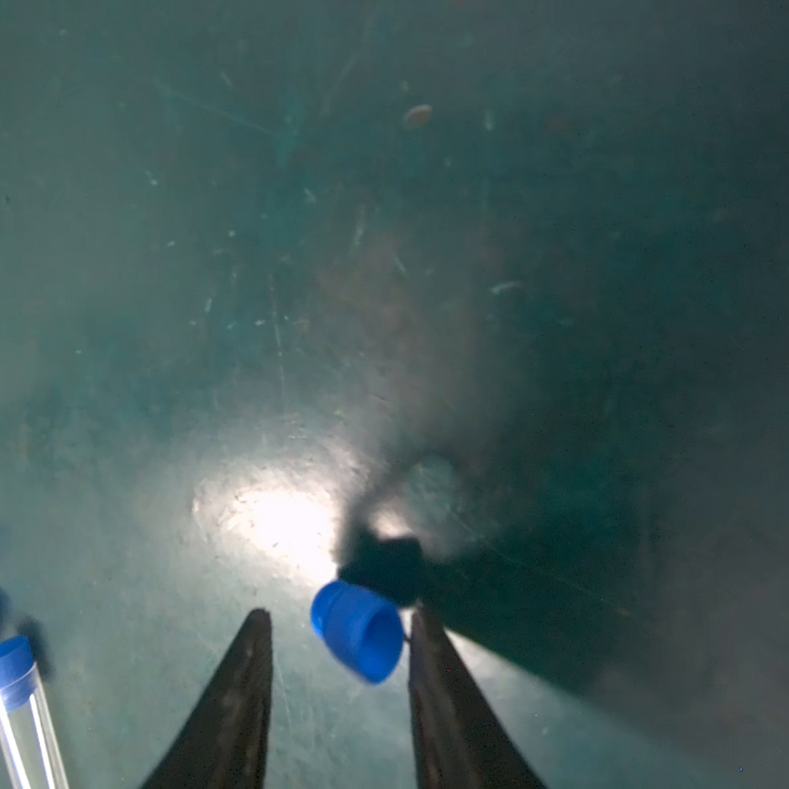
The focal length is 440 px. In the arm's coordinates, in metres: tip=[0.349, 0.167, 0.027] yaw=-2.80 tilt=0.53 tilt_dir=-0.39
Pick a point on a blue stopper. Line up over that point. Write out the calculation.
Blue stopper: pixel (359, 628)
Spot straight below the gripper: (333, 637)
Offset right in the image ≈ 0.007 m
Offset up in the image ≈ 0.006 m
Image right, in the arm's axes = (cos(yaw), sin(yaw)) = (cos(-2.80), sin(-2.80)) = (-0.942, -0.335)
Image up, in the arm's axes = (-sin(yaw), cos(yaw)) = (0.335, -0.942)
Move = offset right · image right + offset up · image up = 0.007 · (-0.942, -0.335) + 0.006 · (0.335, -0.942) = (-0.005, -0.008) m
Target = tip + move = (0.349, 0.167) + (-0.005, -0.008) = (0.344, 0.159) m
Length of the move = √((-0.005)² + (-0.008)²) = 0.009 m
Lined up to begin with (within 0.02 m)? 0.009 < 0.02, so yes
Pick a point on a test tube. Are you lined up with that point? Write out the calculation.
Test tube: pixel (8, 669)
Spot straight below the gripper: (333, 637)
Offset right in the image ≈ -0.130 m
Offset up in the image ≈ -0.053 m
Image right, in the arm's axes = (cos(yaw), sin(yaw)) = (cos(-2.80), sin(-2.80)) = (-0.942, -0.335)
Image up, in the arm's axes = (-sin(yaw), cos(yaw)) = (0.335, -0.942)
Move = offset right · image right + offset up · image up = -0.130 · (-0.942, -0.335) + (-0.053) · (0.335, -0.942) = (0.105, 0.093) m
Target = tip + move = (0.349, 0.167) + (0.105, 0.093) = (0.454, 0.260) m
Length of the move = √(0.105² + 0.093²) = 0.140 m
Lined up (within 0.02 m)? 0.140 ≥ 0.02, so no
